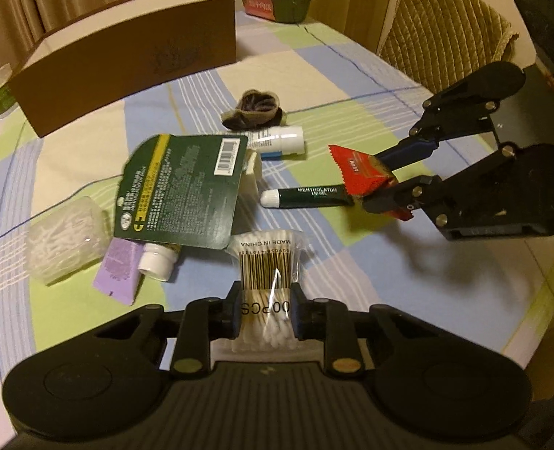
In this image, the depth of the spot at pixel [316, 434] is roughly 4.0cm.
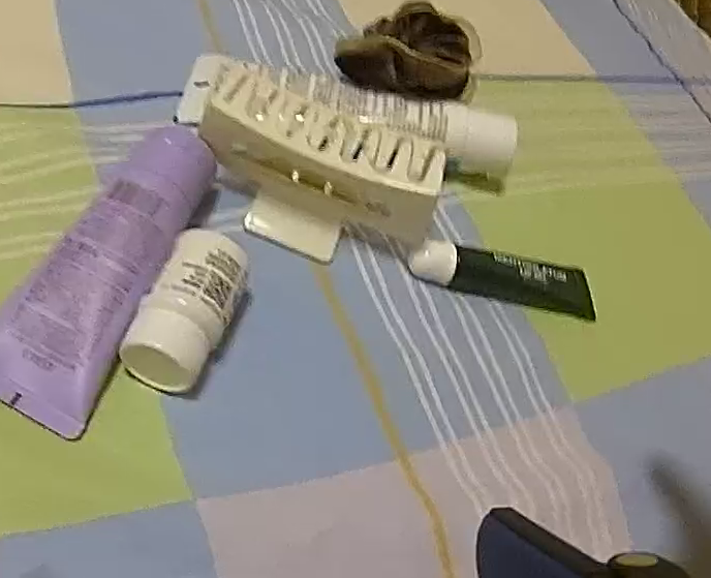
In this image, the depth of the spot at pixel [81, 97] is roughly 29.3cm.
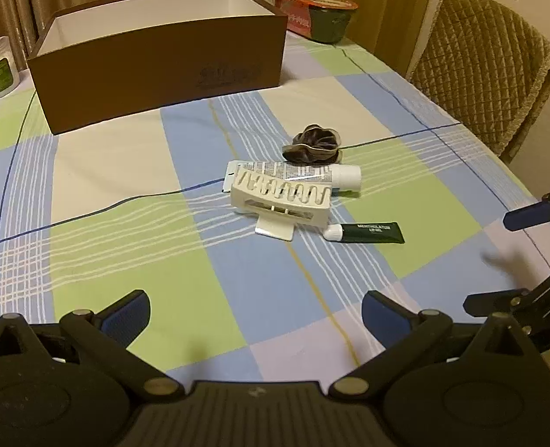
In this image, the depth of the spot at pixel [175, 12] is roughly 49.7cm.
